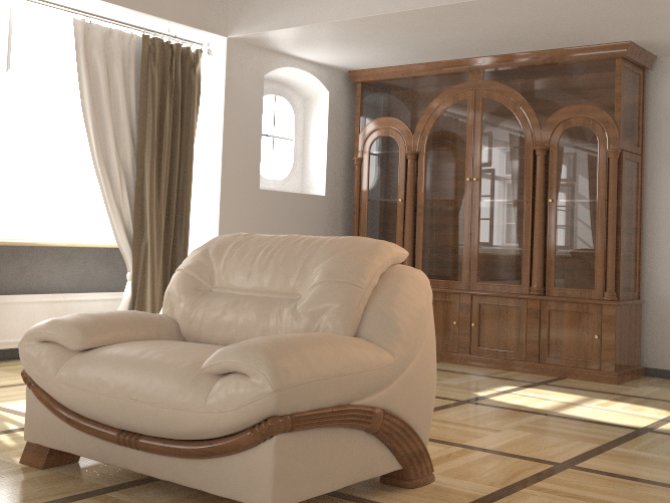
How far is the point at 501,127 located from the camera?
6.55 meters

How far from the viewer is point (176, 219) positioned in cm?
613

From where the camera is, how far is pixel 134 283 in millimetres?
5862

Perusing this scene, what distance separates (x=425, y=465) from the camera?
3.30 m

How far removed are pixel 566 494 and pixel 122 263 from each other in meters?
4.33

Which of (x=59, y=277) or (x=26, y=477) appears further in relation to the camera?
(x=59, y=277)

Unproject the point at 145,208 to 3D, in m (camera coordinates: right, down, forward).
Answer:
(-1.25, -0.29, 5.87)

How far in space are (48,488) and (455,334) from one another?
411 cm

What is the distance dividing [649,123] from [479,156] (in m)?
1.24

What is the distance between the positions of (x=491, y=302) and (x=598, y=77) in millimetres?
1763

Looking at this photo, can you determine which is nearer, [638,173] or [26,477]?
[26,477]

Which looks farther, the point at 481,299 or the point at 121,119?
the point at 481,299

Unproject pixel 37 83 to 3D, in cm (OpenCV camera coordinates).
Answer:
(-210, -118, 622)

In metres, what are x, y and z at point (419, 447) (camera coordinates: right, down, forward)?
(0.31, 0.70, 3.26)

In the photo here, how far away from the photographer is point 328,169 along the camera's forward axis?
286 inches

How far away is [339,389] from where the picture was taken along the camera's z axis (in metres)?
2.86

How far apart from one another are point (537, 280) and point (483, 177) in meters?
0.88

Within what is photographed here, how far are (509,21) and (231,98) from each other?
2035 millimetres

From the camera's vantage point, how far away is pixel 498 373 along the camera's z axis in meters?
6.27

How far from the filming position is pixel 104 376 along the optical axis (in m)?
3.06

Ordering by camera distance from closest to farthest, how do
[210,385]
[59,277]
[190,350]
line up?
[210,385] → [190,350] → [59,277]

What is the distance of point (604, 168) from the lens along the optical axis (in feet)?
20.0

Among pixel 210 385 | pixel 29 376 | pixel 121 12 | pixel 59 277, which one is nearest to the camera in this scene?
pixel 210 385
